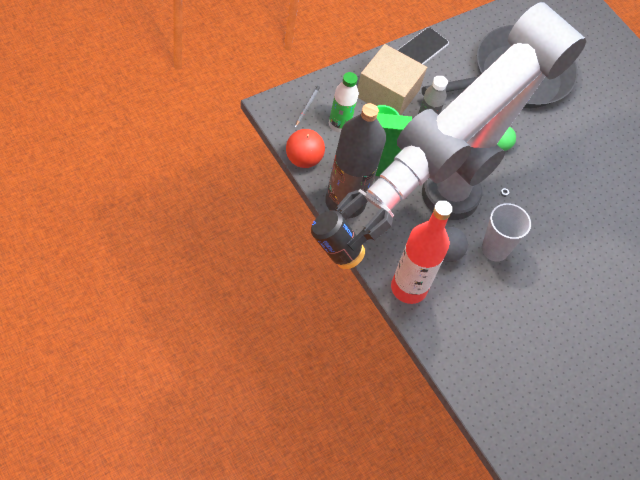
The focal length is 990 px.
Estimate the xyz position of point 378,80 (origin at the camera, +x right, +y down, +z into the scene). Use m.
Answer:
(0.128, -0.350, 2.167)

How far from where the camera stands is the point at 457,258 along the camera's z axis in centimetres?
201.0

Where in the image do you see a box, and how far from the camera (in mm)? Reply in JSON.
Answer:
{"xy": [391, 79], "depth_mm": 2173}

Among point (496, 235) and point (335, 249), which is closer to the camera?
point (335, 249)

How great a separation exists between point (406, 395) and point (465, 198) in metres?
0.84

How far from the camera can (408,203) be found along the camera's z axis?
211.1cm

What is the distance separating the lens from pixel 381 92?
218.3 centimetres

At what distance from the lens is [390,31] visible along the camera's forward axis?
343.0 cm

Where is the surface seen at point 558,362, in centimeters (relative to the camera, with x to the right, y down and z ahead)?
(47.4, 24.3, 196.2)

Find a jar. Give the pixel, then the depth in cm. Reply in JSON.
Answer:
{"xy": [336, 239], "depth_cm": 179.8}

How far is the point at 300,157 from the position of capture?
2070 millimetres

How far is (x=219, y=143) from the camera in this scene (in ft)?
10.16

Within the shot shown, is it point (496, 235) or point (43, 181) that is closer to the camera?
point (496, 235)

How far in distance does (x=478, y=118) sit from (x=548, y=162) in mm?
452

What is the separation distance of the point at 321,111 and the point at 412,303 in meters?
0.51

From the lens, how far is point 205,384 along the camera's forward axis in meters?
2.69

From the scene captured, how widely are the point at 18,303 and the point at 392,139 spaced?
1275 mm

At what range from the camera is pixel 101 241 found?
2869mm

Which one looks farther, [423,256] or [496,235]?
[496,235]
